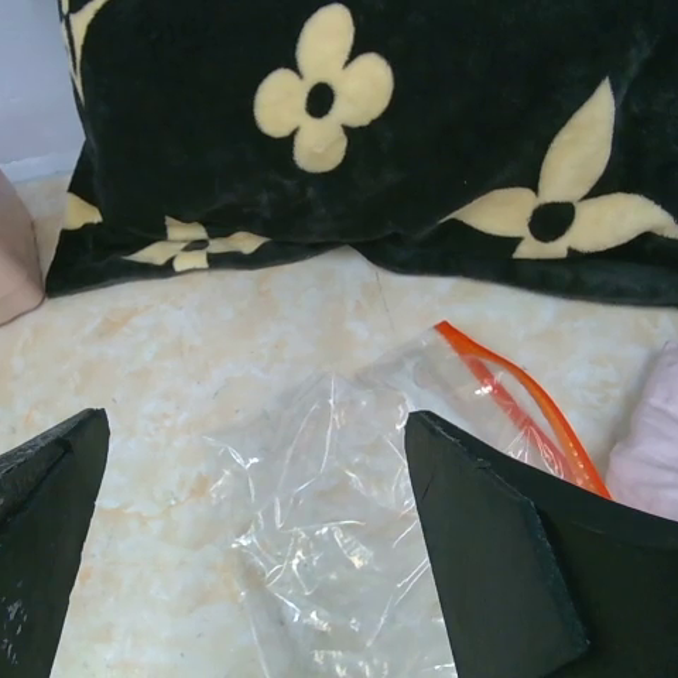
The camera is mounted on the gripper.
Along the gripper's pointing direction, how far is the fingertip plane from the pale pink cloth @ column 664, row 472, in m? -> 0.07
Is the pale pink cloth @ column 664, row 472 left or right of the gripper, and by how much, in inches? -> 9 to the right
